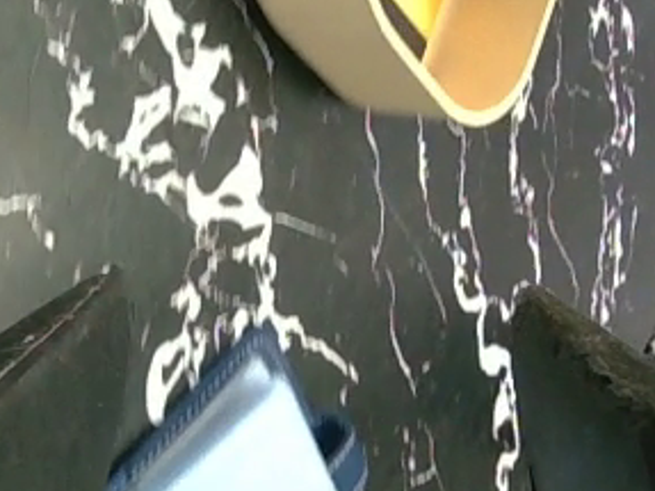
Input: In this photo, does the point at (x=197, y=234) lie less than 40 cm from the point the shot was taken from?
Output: Yes
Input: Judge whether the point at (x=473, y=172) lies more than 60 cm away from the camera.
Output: No
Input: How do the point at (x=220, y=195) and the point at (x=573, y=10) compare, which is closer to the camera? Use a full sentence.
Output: Weighing the point at (x=220, y=195) against the point at (x=573, y=10) for camera distance, the nearer is the point at (x=220, y=195).
